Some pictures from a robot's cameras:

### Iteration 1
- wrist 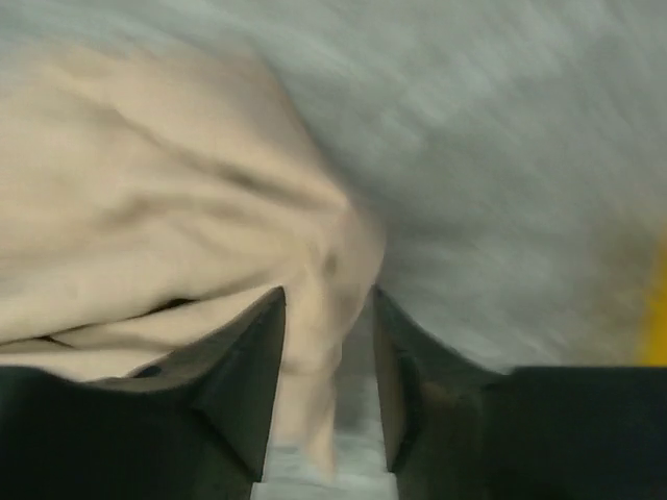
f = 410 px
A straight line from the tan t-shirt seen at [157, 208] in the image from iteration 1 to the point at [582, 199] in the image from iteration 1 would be 32.4 cm long.
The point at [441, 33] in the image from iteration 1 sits 30.2 cm from the camera.

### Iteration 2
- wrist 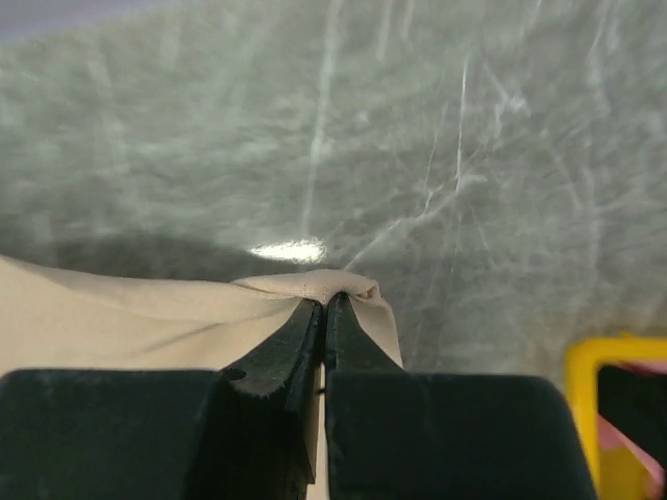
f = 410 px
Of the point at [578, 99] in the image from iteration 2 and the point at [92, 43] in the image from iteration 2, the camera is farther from the point at [92, 43] in the image from iteration 2.
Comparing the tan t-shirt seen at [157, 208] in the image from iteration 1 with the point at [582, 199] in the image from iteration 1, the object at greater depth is the tan t-shirt seen at [157, 208] in the image from iteration 1.
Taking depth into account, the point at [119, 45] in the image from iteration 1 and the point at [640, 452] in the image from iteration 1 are 43.0 cm apart.
